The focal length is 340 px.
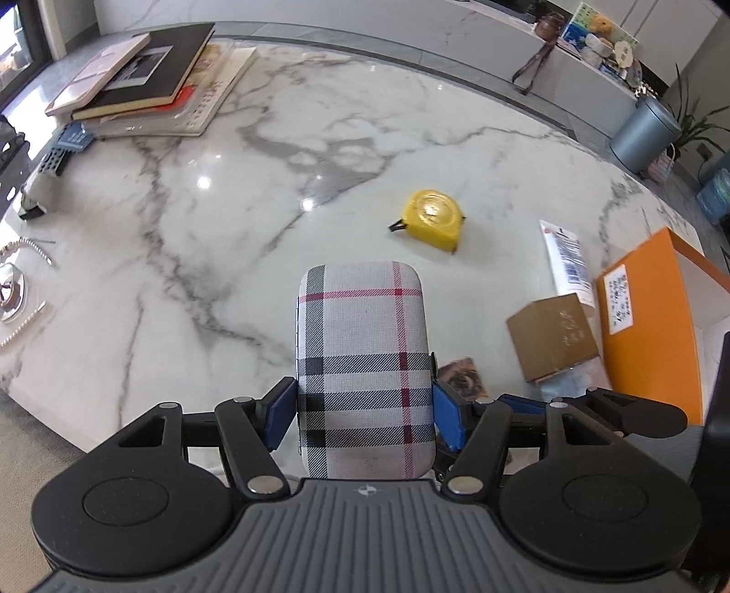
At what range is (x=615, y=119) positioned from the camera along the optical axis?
123.8 centimetres

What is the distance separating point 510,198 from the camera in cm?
34.9

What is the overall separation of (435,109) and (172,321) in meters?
0.398

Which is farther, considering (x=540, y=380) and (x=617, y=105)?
(x=617, y=105)

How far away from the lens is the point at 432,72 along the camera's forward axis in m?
1.188

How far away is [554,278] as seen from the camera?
305 mm

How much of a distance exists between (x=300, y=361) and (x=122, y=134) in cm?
35.8

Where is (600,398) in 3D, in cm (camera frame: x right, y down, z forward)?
(14.2, 5.7, 16.6)

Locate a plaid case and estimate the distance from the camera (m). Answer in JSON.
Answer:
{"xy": [365, 370], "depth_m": 0.141}

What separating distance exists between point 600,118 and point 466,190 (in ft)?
5.587

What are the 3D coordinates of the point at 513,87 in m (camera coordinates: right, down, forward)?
(0.713, -1.060, 1.295)

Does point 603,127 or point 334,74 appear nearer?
point 334,74

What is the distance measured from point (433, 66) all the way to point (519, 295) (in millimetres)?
1394

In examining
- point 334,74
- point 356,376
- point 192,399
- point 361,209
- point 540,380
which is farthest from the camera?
point 334,74

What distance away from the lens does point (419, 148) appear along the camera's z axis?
0.353m

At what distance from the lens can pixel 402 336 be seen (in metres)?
0.146

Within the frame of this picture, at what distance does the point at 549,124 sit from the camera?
3.994 ft

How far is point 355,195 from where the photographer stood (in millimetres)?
308
